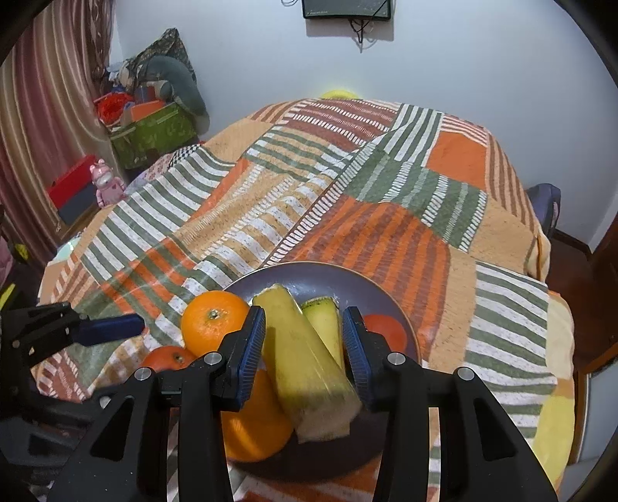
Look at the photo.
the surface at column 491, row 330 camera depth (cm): 17.0
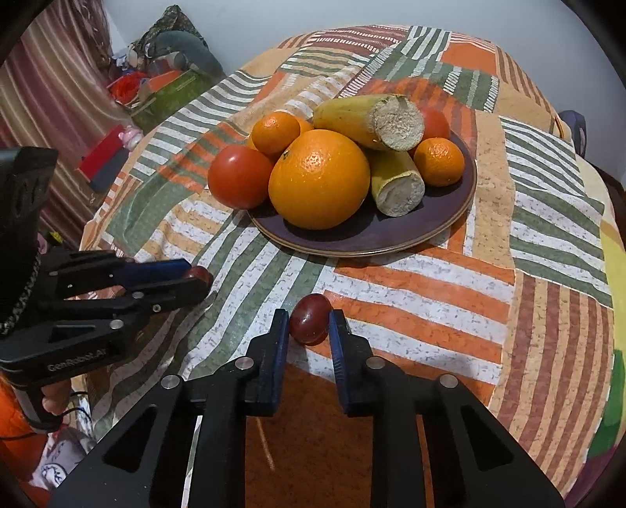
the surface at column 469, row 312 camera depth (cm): 10.9
